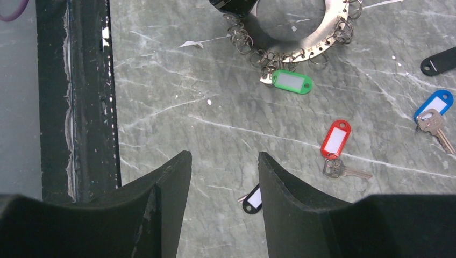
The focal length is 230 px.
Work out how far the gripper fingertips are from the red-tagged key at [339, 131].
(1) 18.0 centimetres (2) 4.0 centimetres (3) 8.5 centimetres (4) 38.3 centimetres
1
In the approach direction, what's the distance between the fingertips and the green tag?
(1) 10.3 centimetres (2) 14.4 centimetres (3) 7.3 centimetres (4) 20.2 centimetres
2
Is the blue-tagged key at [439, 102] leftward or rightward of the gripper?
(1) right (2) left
1
